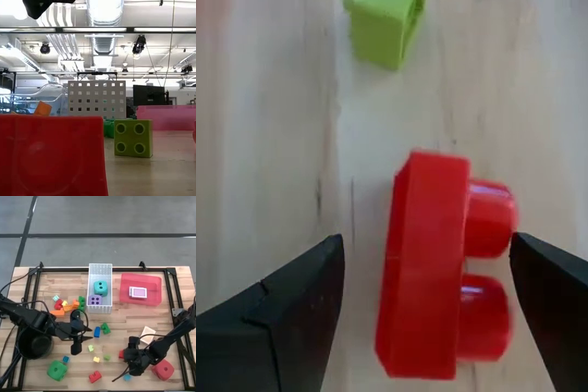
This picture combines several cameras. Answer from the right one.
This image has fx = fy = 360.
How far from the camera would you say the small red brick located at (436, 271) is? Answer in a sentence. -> Relative to the camera, the small red brick located at (436, 271) sits at a depth of 10.0 cm.
